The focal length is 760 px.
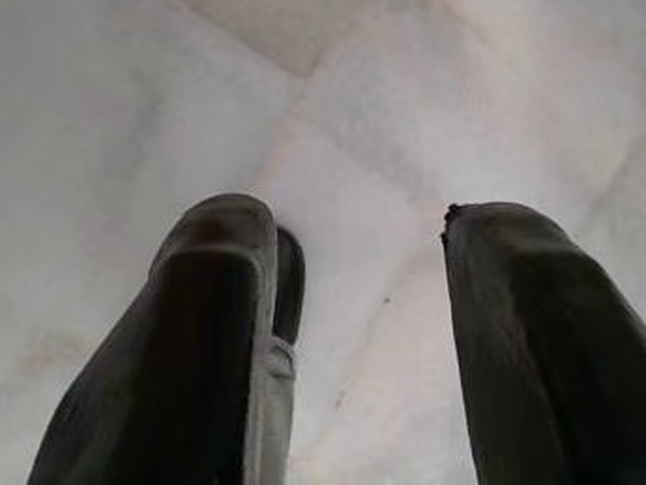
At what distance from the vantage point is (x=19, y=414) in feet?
2.12

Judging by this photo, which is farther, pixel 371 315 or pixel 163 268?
pixel 371 315

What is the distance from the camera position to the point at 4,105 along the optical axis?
61.4cm

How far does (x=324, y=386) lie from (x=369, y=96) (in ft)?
0.83

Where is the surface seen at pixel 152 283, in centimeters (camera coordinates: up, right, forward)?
(-0.4, -1.7, 7.4)

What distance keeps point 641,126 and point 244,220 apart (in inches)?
25.95

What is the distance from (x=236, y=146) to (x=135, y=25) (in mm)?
133

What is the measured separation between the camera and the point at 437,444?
68.3 cm

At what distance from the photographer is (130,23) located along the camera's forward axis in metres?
0.61

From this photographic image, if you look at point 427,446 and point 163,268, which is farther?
point 427,446

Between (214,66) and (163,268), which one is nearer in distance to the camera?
(163,268)

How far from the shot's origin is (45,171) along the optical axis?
24.55 inches

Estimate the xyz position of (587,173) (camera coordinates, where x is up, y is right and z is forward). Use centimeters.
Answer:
(6.1, 23.3, 66.6)

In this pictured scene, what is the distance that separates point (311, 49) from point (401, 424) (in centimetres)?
33.6

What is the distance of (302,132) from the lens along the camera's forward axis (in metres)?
0.64

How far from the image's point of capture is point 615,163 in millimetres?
667

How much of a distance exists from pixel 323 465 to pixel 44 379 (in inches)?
9.90

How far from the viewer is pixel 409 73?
2.096 feet

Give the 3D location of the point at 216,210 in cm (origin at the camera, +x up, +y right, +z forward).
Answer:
(0.4, -1.2, 8.5)

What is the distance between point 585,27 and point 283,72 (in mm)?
267

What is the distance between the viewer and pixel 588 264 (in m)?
0.08
